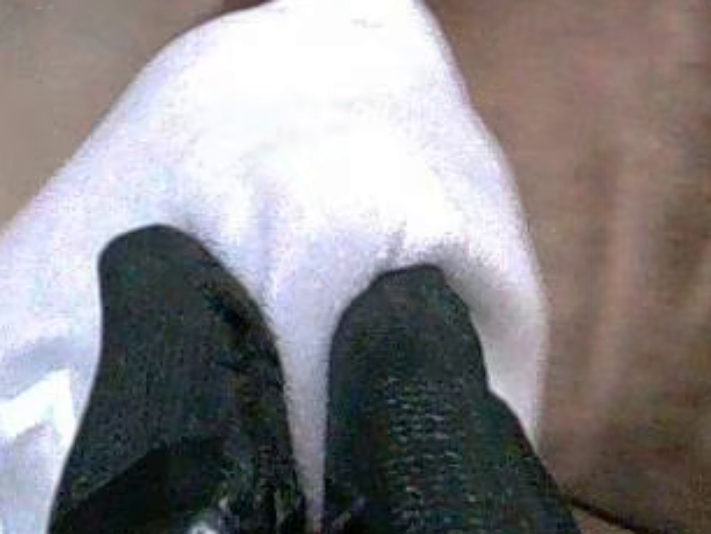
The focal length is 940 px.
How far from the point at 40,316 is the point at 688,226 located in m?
0.40

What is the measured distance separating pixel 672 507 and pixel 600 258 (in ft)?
0.52

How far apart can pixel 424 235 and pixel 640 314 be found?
0.41m

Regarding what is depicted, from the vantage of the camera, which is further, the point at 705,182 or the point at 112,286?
the point at 705,182

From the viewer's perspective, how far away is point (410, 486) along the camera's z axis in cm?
6.4

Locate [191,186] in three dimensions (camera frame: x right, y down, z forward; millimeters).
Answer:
(-16, -8, 92)

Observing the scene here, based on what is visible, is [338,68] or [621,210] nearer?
[338,68]

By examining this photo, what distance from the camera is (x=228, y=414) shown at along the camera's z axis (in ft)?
0.21

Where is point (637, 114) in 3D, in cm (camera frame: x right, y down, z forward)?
(12.3, -6.8, 43.9)

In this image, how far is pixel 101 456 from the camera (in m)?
0.06

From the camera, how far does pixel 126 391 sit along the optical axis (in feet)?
0.22

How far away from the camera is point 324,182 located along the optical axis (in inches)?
3.42

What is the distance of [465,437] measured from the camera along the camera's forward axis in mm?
67

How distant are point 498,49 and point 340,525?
373mm

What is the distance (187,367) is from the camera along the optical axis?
0.220 ft

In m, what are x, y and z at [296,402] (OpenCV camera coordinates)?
(-0.005, 0.011, 0.077)

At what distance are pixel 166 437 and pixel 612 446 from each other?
1.589ft

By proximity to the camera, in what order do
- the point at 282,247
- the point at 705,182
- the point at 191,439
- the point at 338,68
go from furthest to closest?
the point at 705,182, the point at 338,68, the point at 282,247, the point at 191,439

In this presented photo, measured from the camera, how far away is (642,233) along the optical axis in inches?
18.06

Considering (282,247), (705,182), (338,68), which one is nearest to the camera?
(282,247)

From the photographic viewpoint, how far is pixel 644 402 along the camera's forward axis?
1.644 ft

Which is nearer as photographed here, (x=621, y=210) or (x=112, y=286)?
(x=112, y=286)

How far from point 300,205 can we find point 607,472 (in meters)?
0.48
